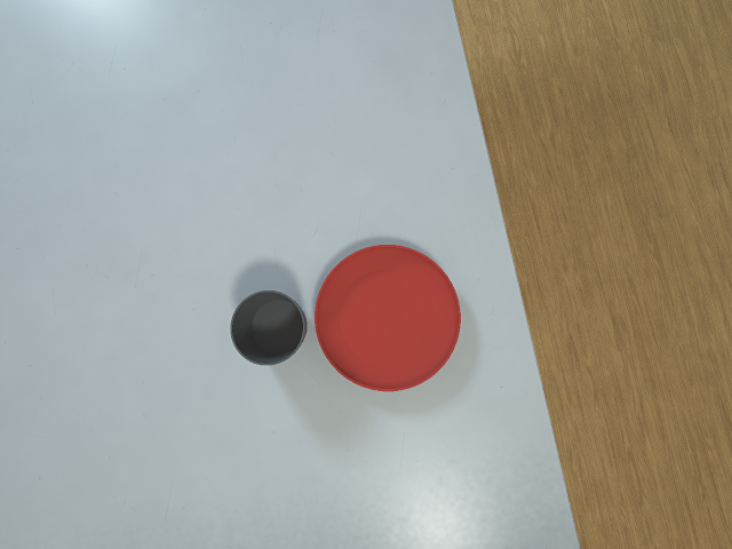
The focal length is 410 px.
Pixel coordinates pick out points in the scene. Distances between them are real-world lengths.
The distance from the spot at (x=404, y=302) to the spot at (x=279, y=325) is 0.123 m.
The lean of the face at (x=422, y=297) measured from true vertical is 90 degrees.
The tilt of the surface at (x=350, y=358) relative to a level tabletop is 21 degrees.
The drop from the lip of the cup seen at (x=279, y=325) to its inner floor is 0.045 m.
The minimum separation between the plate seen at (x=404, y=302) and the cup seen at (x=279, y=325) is 0.007 m.
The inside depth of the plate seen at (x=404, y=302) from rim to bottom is 0.013 m.
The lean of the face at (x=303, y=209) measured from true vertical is 90 degrees.
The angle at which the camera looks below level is 84 degrees.
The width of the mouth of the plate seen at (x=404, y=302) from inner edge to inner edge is 0.134 m.
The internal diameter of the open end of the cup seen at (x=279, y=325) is 0.061 m.
